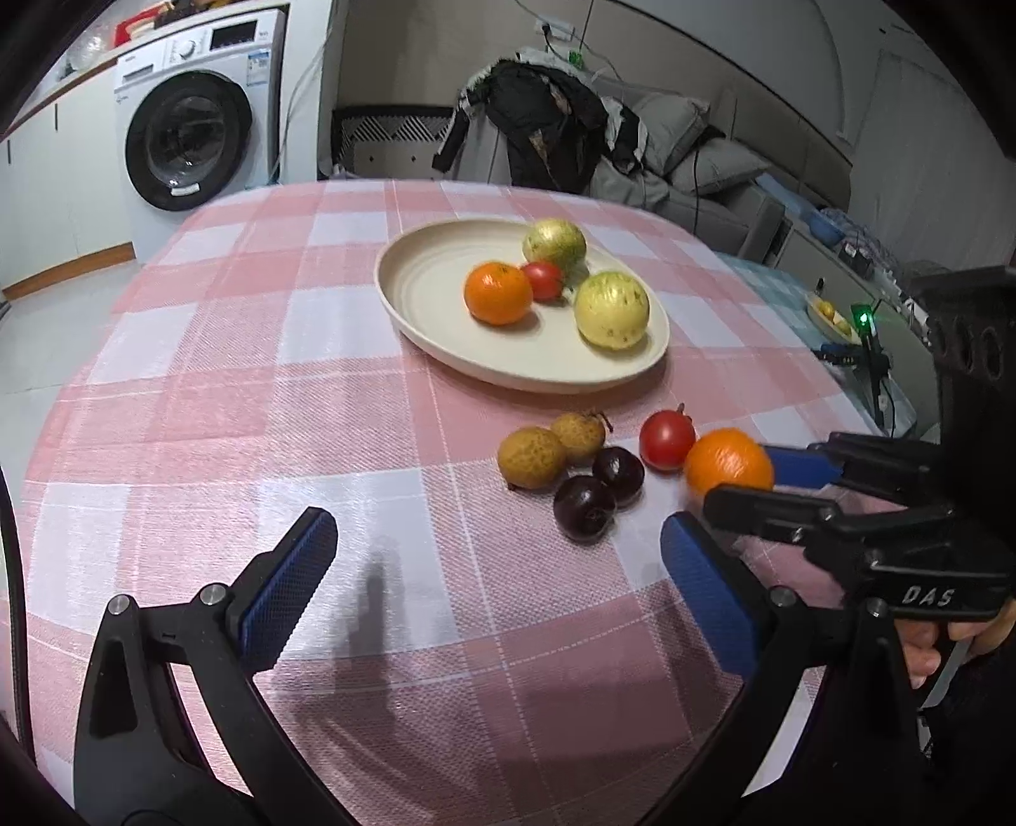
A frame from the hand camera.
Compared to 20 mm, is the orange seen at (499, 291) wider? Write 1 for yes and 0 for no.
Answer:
1
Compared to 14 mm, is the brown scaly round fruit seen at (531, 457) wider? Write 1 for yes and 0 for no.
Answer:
1
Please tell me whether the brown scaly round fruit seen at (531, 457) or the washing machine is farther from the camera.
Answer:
washing machine
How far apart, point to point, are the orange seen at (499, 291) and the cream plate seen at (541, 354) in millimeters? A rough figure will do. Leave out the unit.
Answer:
44
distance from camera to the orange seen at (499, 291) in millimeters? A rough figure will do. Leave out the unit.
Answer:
217
